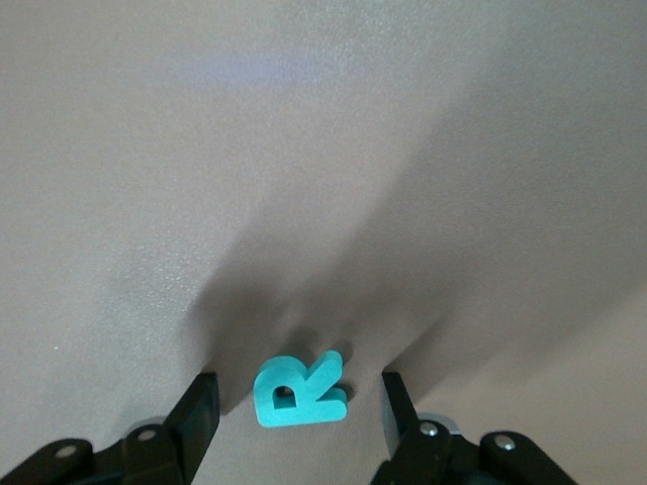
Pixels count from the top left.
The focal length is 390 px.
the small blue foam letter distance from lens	148 mm
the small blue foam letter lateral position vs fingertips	right by 7 mm
